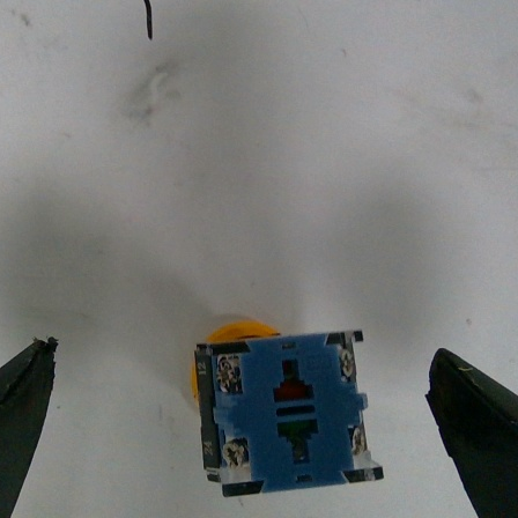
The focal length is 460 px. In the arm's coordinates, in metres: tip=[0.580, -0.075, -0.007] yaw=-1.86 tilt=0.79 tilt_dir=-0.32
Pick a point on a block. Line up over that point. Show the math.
Block: at (290, 412)
Going straight down, the gripper lands at: (234, 344)
Error right in the image: about 0.010 m
Error up in the image: about -0.014 m
Image right, in the arm's axes = (cos(yaw), sin(yaw)) = (cos(-1.86), sin(-1.86)) = (-0.285, -0.958)
Image up, in the arm's axes = (-sin(yaw), cos(yaw)) = (0.958, -0.285)
Move = error right * image right + error up * image up = 0.010 * (-0.285, -0.958) + (-0.014) * (0.958, -0.285) = (-0.016, -0.006) m
Goal = tip + move = (0.580, -0.075) + (-0.016, -0.006) = (0.564, -0.081) m
Distance to move = sqrt((-0.016)^2 + (-0.006)^2) = 0.017 m
Lined up before the move (within 0.02 m)? 0.017 < 0.02, so yes
